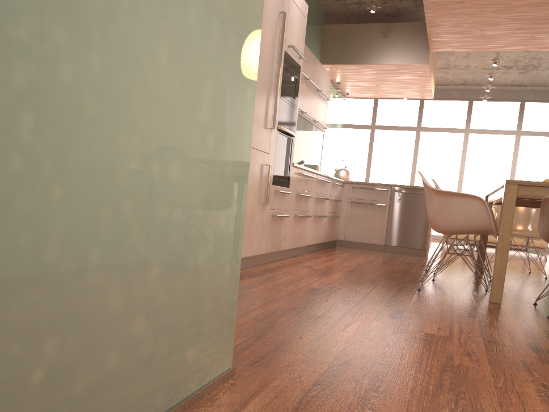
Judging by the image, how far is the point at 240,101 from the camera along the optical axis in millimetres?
1357

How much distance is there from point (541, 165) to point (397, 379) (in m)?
10.5

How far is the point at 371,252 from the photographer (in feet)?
21.1

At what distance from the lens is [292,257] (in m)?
4.92

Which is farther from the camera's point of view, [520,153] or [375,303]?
[520,153]

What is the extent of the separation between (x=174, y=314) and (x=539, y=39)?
6.68 meters

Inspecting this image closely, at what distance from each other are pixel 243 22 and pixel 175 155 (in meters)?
0.47

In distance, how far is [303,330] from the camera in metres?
2.08

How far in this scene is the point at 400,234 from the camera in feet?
21.5

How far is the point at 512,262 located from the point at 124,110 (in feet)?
23.3

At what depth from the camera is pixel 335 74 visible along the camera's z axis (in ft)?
26.9

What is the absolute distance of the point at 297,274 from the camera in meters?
3.76

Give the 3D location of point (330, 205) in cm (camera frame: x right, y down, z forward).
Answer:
(69, -1, 622)

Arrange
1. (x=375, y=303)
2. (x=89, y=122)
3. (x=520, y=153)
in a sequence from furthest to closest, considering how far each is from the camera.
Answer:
(x=520, y=153)
(x=375, y=303)
(x=89, y=122)

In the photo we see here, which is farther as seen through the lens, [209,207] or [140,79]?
[209,207]

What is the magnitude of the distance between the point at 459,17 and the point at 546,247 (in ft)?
16.2

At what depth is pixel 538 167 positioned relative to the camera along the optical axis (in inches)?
419

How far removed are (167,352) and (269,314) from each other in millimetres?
1254

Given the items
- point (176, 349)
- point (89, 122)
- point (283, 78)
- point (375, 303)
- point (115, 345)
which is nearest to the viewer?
point (89, 122)

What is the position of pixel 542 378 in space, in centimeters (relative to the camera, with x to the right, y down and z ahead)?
(94, 61, 172)

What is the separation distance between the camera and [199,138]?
1165 mm

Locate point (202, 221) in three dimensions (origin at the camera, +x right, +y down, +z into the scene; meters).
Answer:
(-0.17, 0.04, 1.21)

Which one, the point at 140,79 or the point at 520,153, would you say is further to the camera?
the point at 520,153
